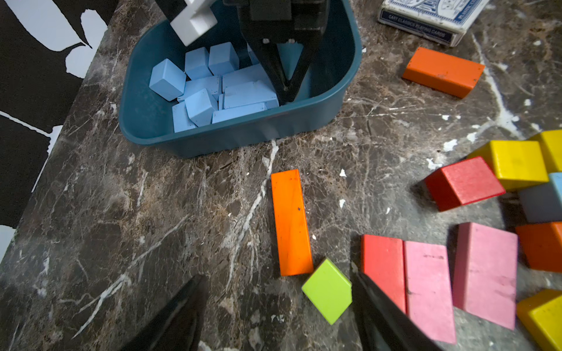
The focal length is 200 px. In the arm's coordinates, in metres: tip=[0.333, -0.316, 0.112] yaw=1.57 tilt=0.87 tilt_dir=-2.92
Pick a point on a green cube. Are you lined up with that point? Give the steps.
Green cube: pixel (326, 290)
Spot straight below the gripper: (300, 268)
Gap right in the picture ≈ 0.021 m
Gap up in the picture ≈ -0.013 m
Picture right, in the arm's axes = (cos(yaw), sin(yaw)) = (cos(1.57), sin(1.57)) = (0.001, 1.000)
Picture up, in the arm's axes = (-sin(yaw), cos(yaw)) = (-1.000, 0.001)
Move = gap right × picture right + gap up × picture up = 0.021 × (0.001, 1.000) + (-0.013) × (-1.000, 0.001) = (0.013, 0.021) m
New position = tip + move = (0.333, -0.316) + (0.013, 0.021) = (0.346, -0.295) m
Length of the move = √(0.013² + 0.021²) = 0.025 m
Lined up (within 0.02 m)? 0.025 ≥ 0.02, so no
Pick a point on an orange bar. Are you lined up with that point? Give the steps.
Orange bar: pixel (290, 221)
Spot straight below the gripper: (300, 268)
Gap right in the picture ≈ -0.007 m
Gap up in the picture ≈ 0.037 m
Picture right, in the arm's axes = (cos(yaw), sin(yaw)) = (cos(1.57), sin(1.57)) = (0.001, 1.000)
Picture up, in the arm's axes = (-sin(yaw), cos(yaw)) = (-1.000, 0.001)
Move = gap right × picture right + gap up × picture up = -0.007 × (0.001, 1.000) + 0.037 × (-1.000, 0.001) = (-0.037, -0.007) m
New position = tip + move = (0.333, -0.316) + (-0.037, -0.007) = (0.296, -0.323) m
Length of the move = √((-0.037)² + (-0.007)²) = 0.038 m
Lined up (within 0.02 m)? 0.038 ≥ 0.02, so no
